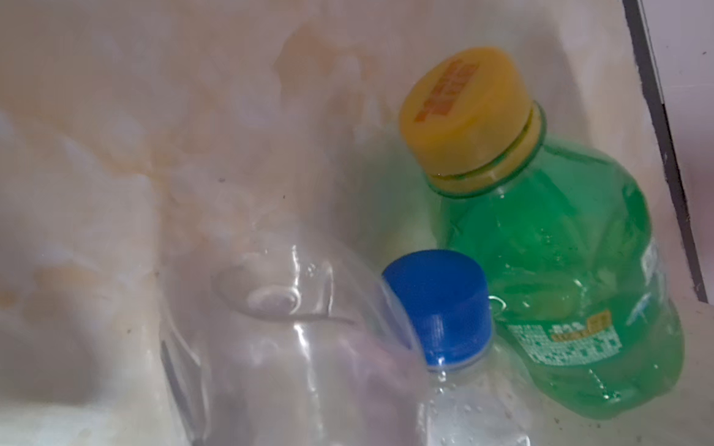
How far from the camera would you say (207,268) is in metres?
0.107

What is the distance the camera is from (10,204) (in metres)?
0.077

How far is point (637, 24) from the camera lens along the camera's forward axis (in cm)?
25.1

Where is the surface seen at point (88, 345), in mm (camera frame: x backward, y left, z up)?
(-93, 68, -29)

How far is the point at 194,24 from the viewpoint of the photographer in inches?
3.65

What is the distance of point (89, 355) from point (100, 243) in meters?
0.028

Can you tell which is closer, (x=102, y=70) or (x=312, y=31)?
(x=102, y=70)

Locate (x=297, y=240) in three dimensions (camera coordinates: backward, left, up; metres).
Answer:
(-0.121, 0.018, -0.005)

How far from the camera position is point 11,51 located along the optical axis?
0.236 ft

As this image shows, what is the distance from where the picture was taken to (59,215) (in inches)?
3.26

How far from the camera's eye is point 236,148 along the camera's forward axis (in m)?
0.106

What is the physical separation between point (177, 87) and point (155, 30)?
0.038 feet

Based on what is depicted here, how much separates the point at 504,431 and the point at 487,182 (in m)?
0.070

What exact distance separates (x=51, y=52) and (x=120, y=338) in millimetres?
64

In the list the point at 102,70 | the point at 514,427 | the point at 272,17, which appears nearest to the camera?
the point at 102,70

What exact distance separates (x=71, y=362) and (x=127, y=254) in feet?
0.096

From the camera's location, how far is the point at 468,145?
107 millimetres

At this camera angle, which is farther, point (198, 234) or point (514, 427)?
point (514, 427)

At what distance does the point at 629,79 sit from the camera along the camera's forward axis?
0.748ft

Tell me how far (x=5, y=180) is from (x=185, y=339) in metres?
0.054

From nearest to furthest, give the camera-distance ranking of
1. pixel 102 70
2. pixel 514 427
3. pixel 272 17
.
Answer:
pixel 102 70, pixel 272 17, pixel 514 427

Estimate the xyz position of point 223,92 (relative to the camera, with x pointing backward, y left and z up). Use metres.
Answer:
(-0.101, 0.034, 0.030)

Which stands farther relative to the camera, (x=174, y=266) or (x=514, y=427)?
(x=514, y=427)
